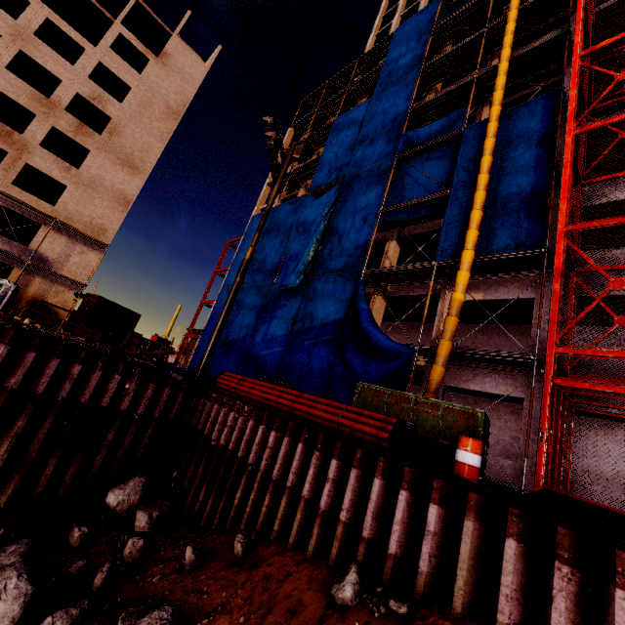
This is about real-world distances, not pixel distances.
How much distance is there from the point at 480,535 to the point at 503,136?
16237 mm

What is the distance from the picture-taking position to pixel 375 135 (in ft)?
70.9

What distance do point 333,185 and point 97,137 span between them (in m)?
22.8

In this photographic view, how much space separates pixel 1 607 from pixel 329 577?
5.46 m

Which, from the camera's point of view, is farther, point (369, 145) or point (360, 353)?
point (369, 145)

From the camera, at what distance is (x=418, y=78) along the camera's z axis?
22.2m

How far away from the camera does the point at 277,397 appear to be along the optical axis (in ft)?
26.8

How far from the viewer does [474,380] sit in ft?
41.2

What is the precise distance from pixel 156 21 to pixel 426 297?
132 feet

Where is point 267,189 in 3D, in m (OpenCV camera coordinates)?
(-5.29, -14.29, 36.44)

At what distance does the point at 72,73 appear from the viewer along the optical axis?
27.3 metres

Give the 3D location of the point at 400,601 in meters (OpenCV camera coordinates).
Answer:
(1.21, 3.95, 4.28)

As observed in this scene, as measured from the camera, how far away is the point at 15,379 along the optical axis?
24.4 feet

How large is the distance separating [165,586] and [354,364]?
1002cm

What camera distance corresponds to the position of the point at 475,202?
13.1 m

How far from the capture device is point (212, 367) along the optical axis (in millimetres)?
23422

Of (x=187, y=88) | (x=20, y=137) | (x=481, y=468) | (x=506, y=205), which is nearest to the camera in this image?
(x=481, y=468)

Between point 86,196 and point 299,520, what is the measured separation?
32880 millimetres

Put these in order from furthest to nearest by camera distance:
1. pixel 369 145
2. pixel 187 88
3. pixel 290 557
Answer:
pixel 187 88 > pixel 369 145 > pixel 290 557

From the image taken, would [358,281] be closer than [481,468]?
No

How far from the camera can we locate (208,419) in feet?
32.5

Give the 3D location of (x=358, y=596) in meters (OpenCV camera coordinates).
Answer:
(0.68, 4.18, 4.61)

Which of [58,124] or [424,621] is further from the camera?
[58,124]
